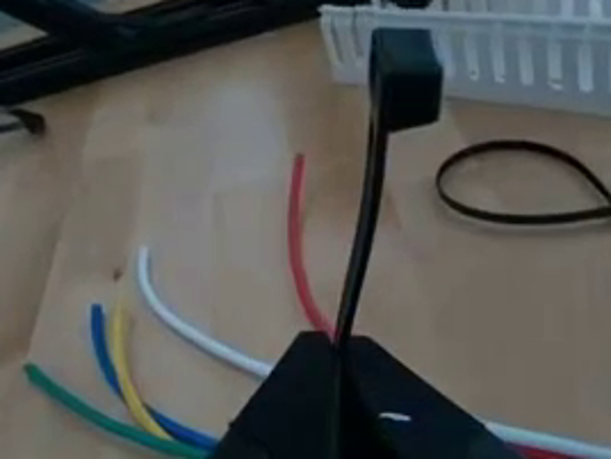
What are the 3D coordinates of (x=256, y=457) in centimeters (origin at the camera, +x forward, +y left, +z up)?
(6.8, 0.5, -2.1)

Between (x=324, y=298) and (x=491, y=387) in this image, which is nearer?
(x=491, y=387)

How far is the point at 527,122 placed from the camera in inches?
14.57

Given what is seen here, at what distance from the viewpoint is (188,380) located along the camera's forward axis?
288 mm

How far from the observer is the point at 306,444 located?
0.071 m

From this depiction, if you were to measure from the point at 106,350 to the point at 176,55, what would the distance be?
0.946 feet

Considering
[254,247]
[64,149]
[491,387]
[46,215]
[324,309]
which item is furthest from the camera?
[64,149]

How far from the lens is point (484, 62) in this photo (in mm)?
379

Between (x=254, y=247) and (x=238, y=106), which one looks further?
(x=238, y=106)

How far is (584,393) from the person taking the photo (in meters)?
0.247

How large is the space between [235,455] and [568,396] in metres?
0.203

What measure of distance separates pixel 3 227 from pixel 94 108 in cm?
12.5

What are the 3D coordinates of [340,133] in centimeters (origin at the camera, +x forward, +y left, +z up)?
(40.4, -1.8, 5.1)

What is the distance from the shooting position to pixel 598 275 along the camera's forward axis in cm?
28.5

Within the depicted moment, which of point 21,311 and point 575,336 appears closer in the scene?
point 575,336

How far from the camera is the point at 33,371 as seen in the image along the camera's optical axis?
307 millimetres

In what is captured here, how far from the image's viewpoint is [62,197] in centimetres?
42.2

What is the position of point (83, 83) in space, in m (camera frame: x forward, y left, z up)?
(0.539, 0.164, 0.107)

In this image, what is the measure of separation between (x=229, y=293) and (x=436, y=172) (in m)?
0.112

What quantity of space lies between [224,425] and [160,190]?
0.558 feet

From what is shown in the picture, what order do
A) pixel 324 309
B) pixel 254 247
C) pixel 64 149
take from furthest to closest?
pixel 64 149
pixel 254 247
pixel 324 309

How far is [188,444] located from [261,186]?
0.517ft

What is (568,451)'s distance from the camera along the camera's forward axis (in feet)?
0.743
